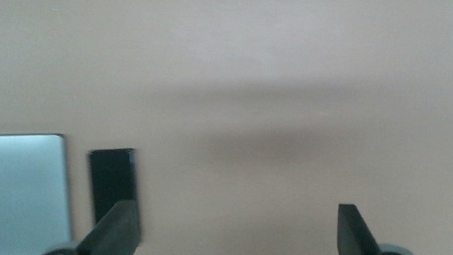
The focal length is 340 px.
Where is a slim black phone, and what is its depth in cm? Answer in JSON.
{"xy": [113, 165], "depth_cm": 53.4}
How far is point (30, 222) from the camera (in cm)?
53.8
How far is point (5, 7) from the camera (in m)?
0.514
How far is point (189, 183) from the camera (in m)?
0.541
